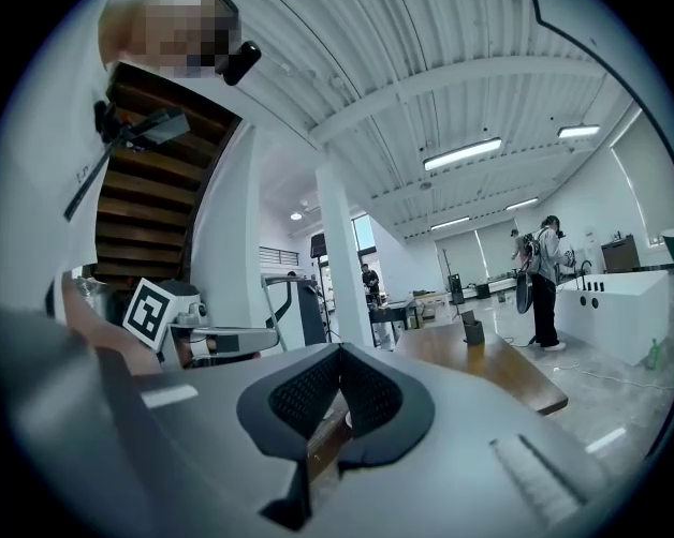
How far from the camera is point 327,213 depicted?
164.2 centimetres

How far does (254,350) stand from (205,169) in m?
1.988

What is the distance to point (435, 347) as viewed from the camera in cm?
75.3

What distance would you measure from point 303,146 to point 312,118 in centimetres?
36.5

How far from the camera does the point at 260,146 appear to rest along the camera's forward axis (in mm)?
1080

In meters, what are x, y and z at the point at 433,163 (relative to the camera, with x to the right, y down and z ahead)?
(1.245, -1.372, 1.666)

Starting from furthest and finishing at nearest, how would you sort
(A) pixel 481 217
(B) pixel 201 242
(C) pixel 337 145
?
(A) pixel 481 217
(C) pixel 337 145
(B) pixel 201 242

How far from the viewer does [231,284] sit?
981 mm

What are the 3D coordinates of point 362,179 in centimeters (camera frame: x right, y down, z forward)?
(42.3, -152.3, 249.8)

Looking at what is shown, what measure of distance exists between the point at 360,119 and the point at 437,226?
13.706 ft

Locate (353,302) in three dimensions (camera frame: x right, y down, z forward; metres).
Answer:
(0.149, 0.305, 1.432)

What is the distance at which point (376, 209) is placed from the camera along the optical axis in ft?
10.515

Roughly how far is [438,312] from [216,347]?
539.6 cm

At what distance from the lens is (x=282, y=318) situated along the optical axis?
1.285 metres

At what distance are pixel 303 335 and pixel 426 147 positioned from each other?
282.8 centimetres

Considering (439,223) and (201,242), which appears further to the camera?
(439,223)

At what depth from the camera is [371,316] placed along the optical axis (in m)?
1.932

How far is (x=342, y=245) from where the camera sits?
1.522 metres

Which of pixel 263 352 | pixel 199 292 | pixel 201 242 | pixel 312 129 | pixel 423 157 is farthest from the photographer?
pixel 423 157

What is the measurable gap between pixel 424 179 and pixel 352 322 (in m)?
2.730

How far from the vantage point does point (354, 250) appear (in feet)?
5.279

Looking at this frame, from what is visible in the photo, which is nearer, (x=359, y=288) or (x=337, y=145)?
(x=359, y=288)
